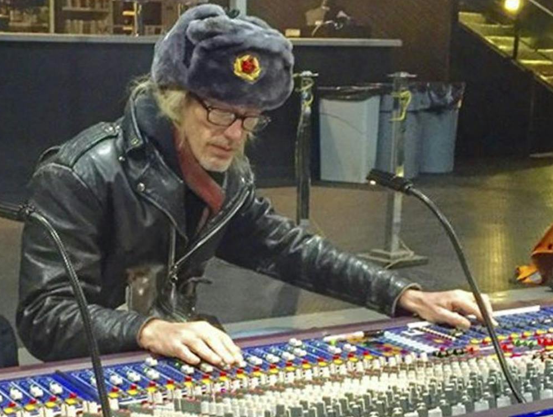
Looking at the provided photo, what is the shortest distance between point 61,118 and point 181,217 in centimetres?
580

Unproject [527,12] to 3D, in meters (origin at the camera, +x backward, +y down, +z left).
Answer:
(-11.81, -2.11, -2.71)

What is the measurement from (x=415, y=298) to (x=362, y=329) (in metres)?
0.22

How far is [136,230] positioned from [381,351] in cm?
66

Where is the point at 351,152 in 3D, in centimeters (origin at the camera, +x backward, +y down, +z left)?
(-871, -45, -61)

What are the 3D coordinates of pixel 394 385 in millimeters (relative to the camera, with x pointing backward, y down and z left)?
(-1524, 251, -167)

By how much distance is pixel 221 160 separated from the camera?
2.18 meters

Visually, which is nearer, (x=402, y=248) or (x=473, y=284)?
(x=473, y=284)

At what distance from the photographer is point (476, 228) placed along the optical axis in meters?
6.57

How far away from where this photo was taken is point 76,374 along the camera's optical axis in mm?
1615

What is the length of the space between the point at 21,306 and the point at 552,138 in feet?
33.1

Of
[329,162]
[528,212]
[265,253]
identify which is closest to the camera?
[265,253]

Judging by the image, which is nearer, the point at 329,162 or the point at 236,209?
the point at 236,209

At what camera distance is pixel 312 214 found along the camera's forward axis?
7104mm

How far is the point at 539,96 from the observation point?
11407 millimetres

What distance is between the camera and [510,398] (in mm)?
1459

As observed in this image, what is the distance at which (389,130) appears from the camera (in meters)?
8.90

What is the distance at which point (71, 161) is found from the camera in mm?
2122

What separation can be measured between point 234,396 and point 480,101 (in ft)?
32.5

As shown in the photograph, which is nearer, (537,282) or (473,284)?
(473,284)

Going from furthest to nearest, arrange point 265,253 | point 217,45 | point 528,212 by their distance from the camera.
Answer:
1. point 528,212
2. point 265,253
3. point 217,45

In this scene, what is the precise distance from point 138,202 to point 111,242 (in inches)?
4.5

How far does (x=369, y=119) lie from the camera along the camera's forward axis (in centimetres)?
864
